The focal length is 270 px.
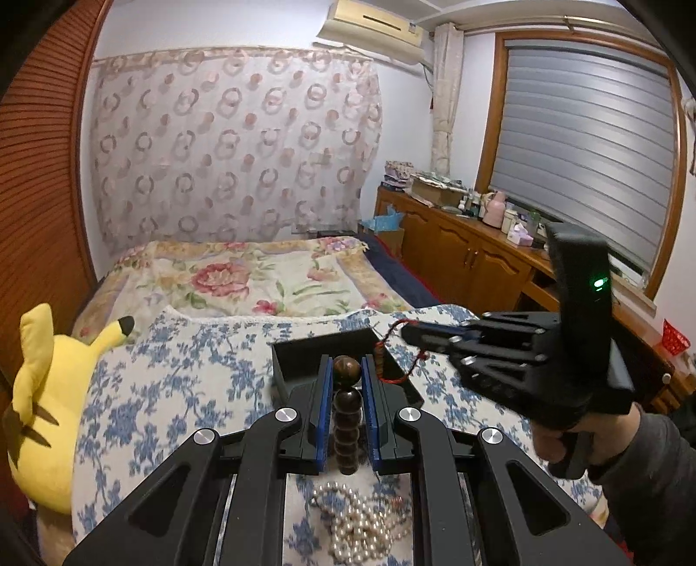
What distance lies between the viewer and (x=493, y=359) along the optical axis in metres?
0.147

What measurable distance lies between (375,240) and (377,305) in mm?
699

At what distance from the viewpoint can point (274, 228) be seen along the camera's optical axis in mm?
2073

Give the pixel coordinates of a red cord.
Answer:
(392, 335)

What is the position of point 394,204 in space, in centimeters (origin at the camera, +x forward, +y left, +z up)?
(208.8, -38.4, 74.9)

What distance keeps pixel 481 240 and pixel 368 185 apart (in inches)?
46.98

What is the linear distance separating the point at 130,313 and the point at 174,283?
27.6 centimetres

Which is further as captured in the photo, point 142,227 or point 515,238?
point 142,227

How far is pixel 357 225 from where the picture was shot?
2210 mm

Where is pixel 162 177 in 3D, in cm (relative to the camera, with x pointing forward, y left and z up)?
(144.6, 132.6, 85.3)

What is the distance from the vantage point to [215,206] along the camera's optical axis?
1.761 metres

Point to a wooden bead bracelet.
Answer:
(347, 418)

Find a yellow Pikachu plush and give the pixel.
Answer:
(48, 392)

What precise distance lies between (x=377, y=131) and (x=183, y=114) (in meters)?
1.539

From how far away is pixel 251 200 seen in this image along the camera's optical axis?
1870 millimetres

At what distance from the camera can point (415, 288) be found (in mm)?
1172

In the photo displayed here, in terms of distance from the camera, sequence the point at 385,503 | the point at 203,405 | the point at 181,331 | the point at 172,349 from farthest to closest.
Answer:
the point at 181,331, the point at 172,349, the point at 203,405, the point at 385,503

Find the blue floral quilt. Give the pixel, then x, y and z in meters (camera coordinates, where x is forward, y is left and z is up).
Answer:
[174, 370], at (0.292, 0.230, -0.099)

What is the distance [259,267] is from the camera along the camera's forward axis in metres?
1.158

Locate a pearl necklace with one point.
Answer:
[361, 518]

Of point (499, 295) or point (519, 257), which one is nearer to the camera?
point (519, 257)

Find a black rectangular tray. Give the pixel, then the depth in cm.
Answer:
(305, 348), 31.5 cm

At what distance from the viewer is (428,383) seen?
13.63 inches
